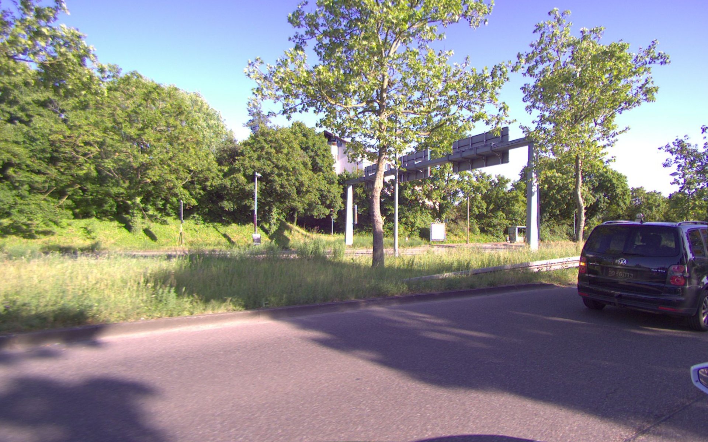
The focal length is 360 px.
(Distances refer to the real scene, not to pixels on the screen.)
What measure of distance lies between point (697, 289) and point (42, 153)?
1453 inches

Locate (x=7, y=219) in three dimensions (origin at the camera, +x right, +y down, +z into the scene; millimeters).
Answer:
(-25375, -275, 26385)

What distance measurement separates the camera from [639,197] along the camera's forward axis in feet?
231

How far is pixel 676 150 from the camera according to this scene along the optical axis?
31.2 metres

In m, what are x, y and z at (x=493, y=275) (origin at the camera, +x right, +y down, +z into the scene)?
(3.32, 1.20, 8.78)

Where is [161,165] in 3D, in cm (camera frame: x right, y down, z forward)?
(-1460, -421, 2716)

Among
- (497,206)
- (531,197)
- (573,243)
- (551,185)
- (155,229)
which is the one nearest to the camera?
(573,243)

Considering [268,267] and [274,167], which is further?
[274,167]

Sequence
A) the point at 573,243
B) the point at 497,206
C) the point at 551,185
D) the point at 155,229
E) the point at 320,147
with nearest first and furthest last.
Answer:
the point at 573,243 < the point at 155,229 < the point at 320,147 < the point at 497,206 < the point at 551,185

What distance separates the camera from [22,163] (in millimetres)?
27805

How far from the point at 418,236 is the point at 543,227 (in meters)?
26.4

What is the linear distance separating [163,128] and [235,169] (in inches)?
241

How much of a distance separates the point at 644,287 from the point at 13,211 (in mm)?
36745

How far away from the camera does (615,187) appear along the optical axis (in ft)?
188

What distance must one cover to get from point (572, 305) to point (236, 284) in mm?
6173

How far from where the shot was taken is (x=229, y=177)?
99.5ft

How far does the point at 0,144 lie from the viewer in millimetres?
24193

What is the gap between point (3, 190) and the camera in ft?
79.4

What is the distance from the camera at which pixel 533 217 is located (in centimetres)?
1866

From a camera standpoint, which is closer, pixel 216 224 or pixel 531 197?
pixel 531 197

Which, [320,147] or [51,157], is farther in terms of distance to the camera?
[320,147]

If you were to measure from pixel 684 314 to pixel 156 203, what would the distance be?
121 ft

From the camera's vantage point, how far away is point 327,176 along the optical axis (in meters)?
46.7
